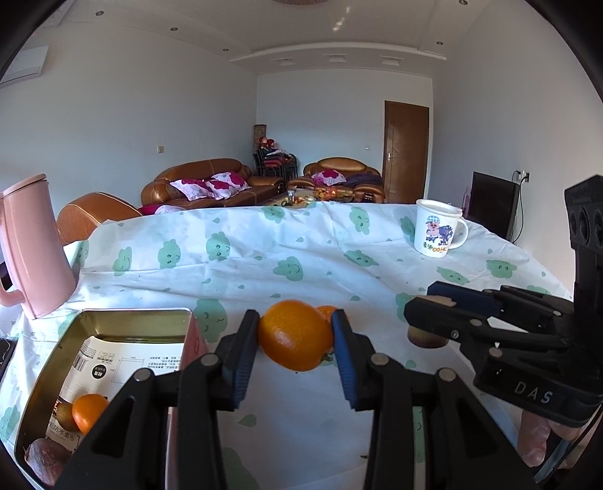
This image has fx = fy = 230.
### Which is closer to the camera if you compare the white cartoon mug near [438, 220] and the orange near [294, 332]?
The orange.

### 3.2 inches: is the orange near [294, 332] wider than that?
Nope.

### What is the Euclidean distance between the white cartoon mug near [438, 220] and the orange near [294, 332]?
378 millimetres.

